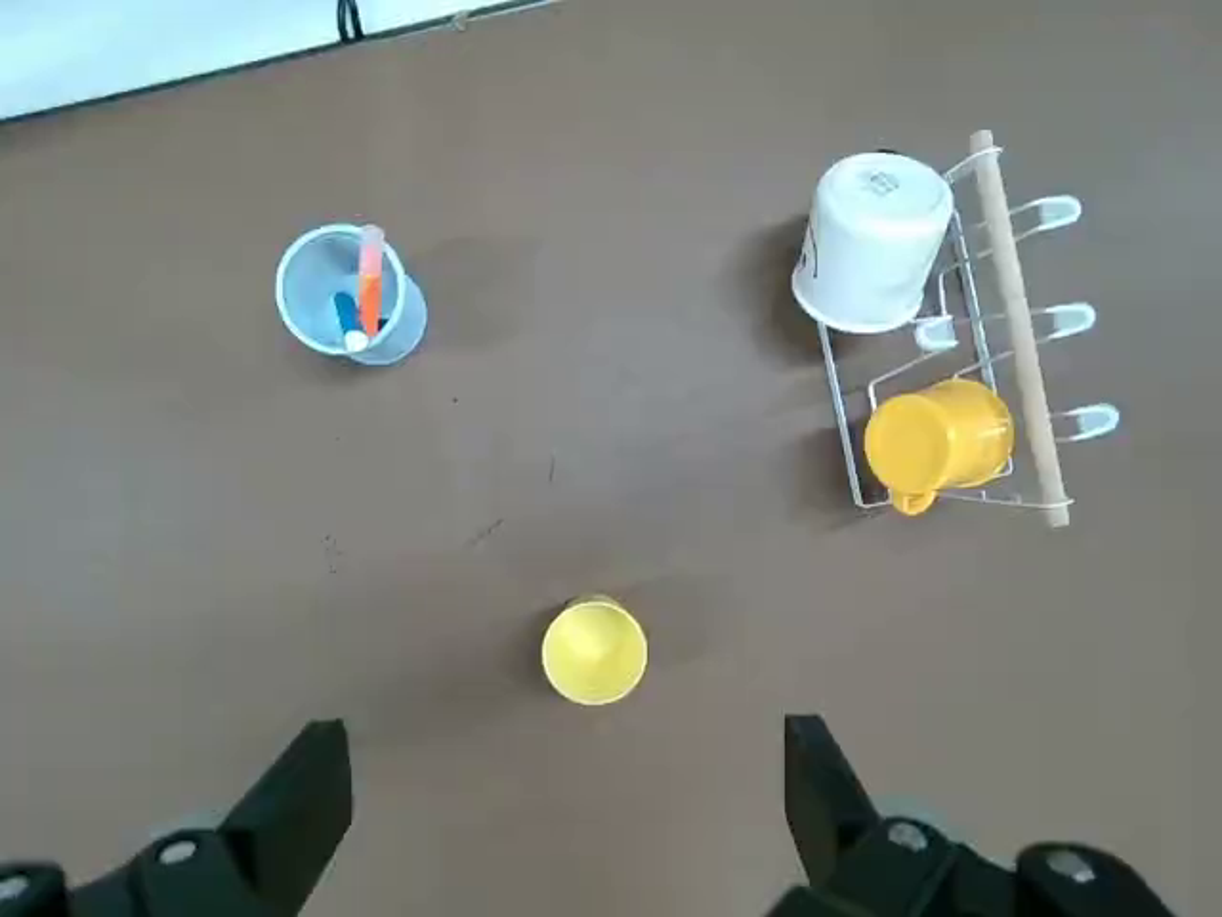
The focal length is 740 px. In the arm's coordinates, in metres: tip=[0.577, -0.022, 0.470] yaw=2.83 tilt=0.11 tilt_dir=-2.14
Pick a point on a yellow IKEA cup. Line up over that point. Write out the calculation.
Yellow IKEA cup: at (940, 438)
Spot straight below the gripper: (590, 521)
Gap right in the image ≈ 0.218 m
Gap up in the image ≈ 0.063 m
Image right, in the arm's axes = (cos(yaw), sin(yaw)) = (cos(2.83), sin(2.83)) = (-0.952, 0.307)
Image up, in the arm's axes = (-sin(yaw), cos(yaw)) = (-0.307, -0.952)
Move = gap right × image right + gap up × image up = 0.218 × (-0.952, 0.307) + 0.063 × (-0.307, -0.952) = (-0.227, 0.007) m
New position = tip + move = (0.577, -0.022) + (-0.227, 0.007) = (0.350, -0.015) m
Distance to move = √((-0.227)² + 0.007²) = 0.227 m
Lined up before moving (within 0.02 m)? 0.227 ≥ 0.02, so no
